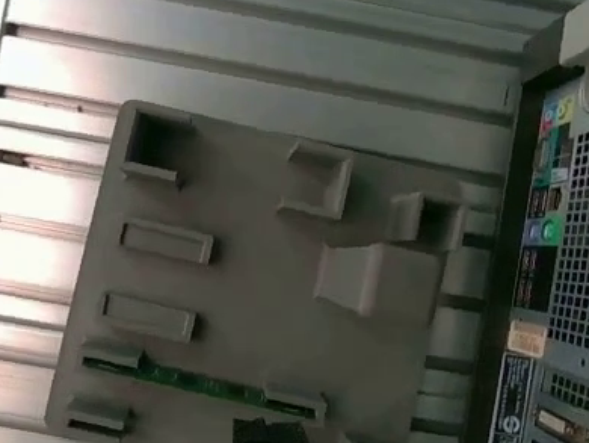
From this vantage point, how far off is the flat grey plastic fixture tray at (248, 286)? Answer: about 0.363 m
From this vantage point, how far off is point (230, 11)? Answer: about 0.377 m
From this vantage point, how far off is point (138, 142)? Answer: about 0.332 m
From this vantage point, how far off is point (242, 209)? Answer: about 0.364 m
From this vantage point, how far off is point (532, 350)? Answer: about 0.343 m
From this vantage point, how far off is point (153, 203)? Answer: about 0.356 m
